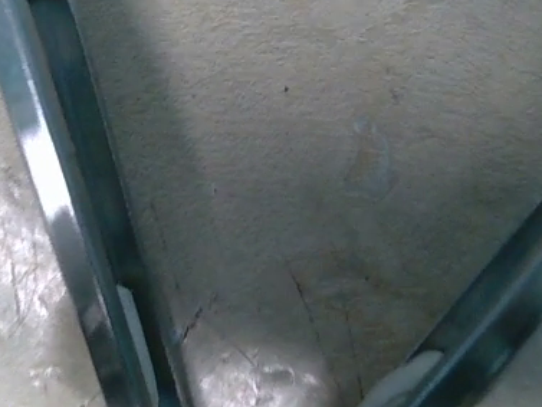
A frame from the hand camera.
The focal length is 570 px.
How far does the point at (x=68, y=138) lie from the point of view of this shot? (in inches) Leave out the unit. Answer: 3.5
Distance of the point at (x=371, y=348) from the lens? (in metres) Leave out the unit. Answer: 0.108
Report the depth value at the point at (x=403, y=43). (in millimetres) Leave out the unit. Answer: 98
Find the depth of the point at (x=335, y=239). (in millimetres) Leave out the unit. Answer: 104
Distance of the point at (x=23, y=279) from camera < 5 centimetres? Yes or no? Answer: No.
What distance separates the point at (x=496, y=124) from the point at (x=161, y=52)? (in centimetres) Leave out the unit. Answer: 6.0
